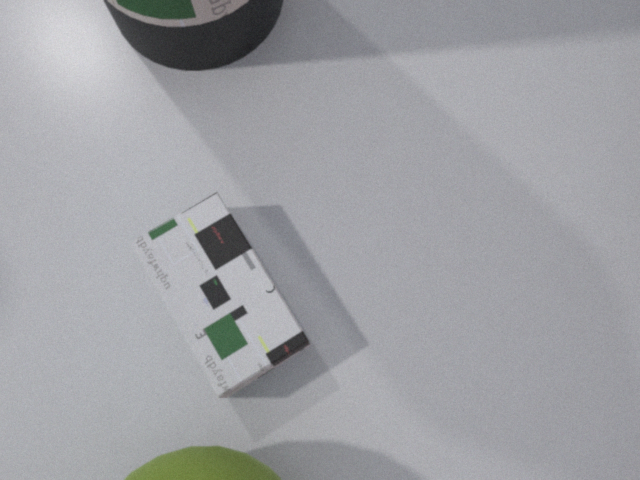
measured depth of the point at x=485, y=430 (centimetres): 28.4
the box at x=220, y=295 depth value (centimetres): 27.2
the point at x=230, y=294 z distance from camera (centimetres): 27.2
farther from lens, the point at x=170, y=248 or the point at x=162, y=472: point at x=170, y=248
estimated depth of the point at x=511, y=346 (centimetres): 29.2
